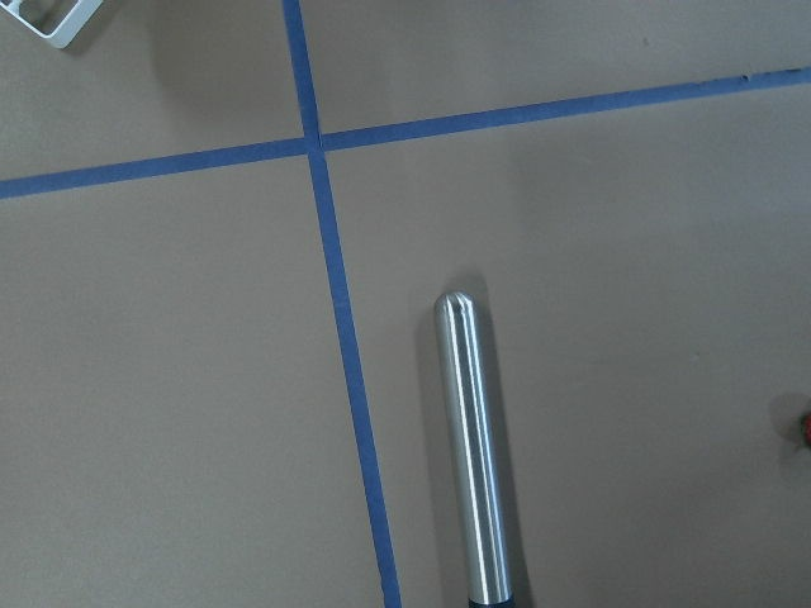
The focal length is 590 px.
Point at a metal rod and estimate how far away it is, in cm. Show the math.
Position in the image: (458, 329)
Edge pixels: (452, 452), (491, 447)
Span in pixels = √((491 − 452)² + (452 − 447)²) = 39 px
True span ≈ 2.2 cm
Depth = focal length × true span / span in pixels = 590 × 2.2 / 39 = 33.3 cm
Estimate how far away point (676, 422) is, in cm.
35.7
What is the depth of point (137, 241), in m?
0.329
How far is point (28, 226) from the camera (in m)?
0.323
